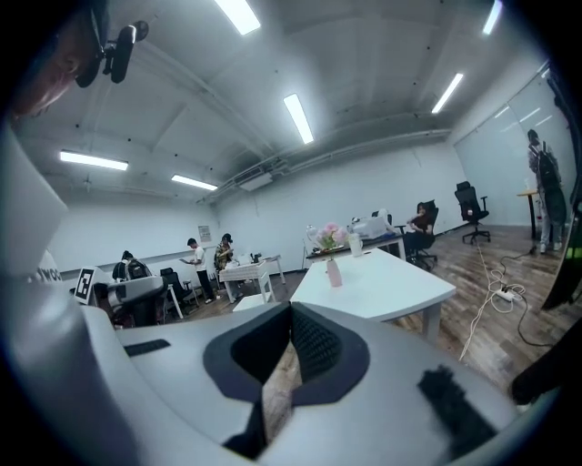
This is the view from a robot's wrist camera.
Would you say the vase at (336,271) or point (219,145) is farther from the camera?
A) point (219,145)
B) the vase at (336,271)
A
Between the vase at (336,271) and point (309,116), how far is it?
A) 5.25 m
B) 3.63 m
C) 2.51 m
B
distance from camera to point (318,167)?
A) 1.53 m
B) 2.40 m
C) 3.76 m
C
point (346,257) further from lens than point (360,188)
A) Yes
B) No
B
